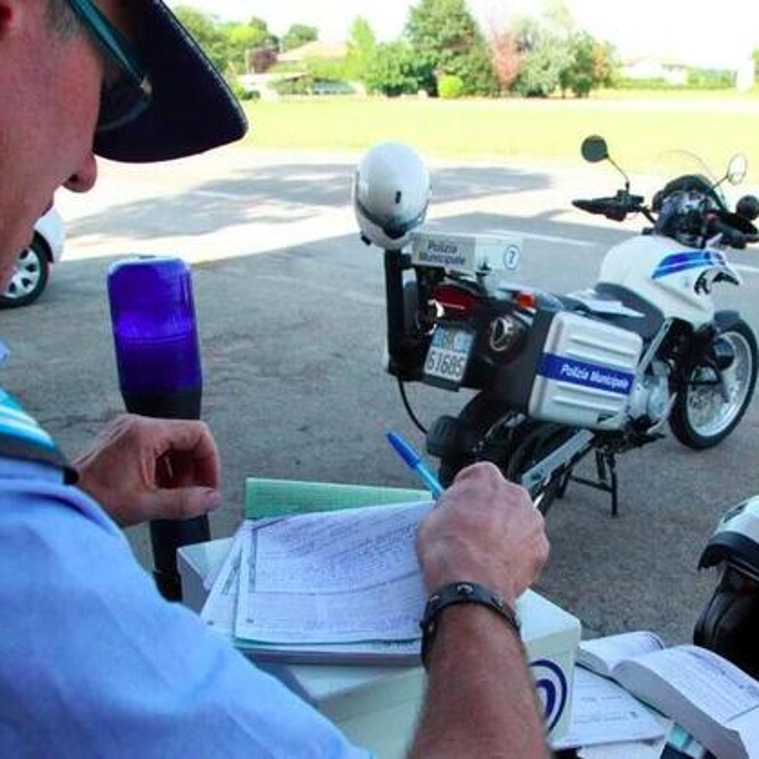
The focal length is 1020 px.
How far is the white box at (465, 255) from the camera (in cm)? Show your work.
Opposite edges: (410, 250), (520, 255)
True size: about 39.7 cm
Size in the image = sqrt((520 - 410)^2 + (255 - 250)^2) = 110 px
Distance = focal length * true size / size in the image = 1020 * 39.7 / 110 = 368.1 cm
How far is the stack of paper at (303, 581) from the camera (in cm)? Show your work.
Opposite edges: (206, 595), (426, 595)
True size: about 26.4 cm
Size in the image = 426 - 206 = 220 px
Distance = focal length * true size / size in the image = 1020 * 26.4 / 220 = 122.4 cm
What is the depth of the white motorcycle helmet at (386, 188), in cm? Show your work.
Opposite edges: (391, 141), (391, 249)
True size: about 38.2 cm
Size in the image = 249 - 141 = 108 px
Distance = focal length * true size / size in the image = 1020 * 38.2 / 108 = 360.8 cm
